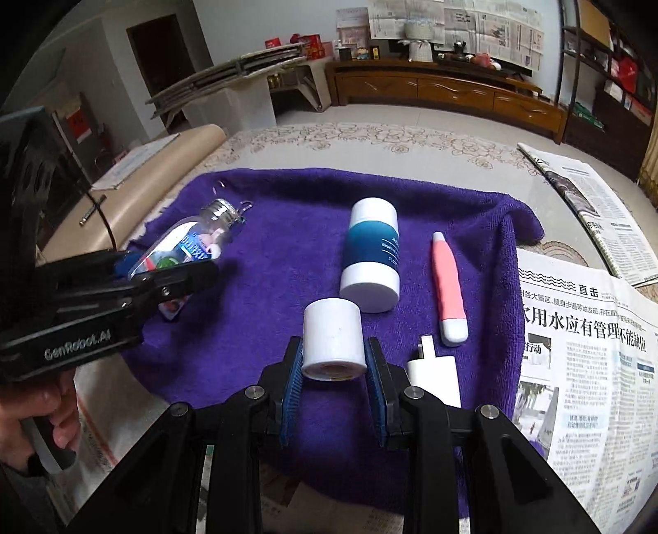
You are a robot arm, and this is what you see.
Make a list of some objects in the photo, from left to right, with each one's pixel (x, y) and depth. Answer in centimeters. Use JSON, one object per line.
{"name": "beige leather sofa", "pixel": [125, 208], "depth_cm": 28.2}
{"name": "purple towel", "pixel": [286, 257], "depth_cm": 20.0}
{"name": "white power adapter", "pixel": [437, 376], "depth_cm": 10.6}
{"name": "pink and white tool", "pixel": [454, 329], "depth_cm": 13.3}
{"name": "wooden TV cabinet", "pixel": [468, 88], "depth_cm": 117.3}

